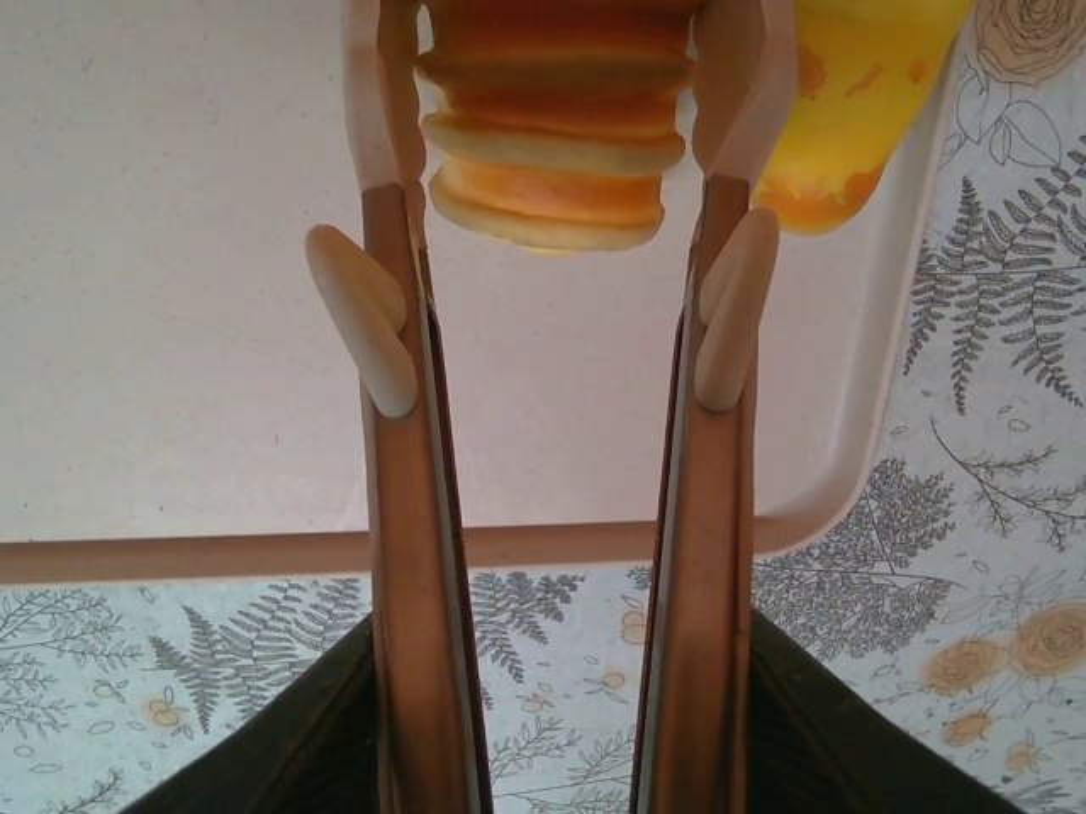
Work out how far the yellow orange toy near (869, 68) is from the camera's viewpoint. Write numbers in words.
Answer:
Fourteen centimetres
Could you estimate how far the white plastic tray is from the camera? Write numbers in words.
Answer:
Twenty centimetres
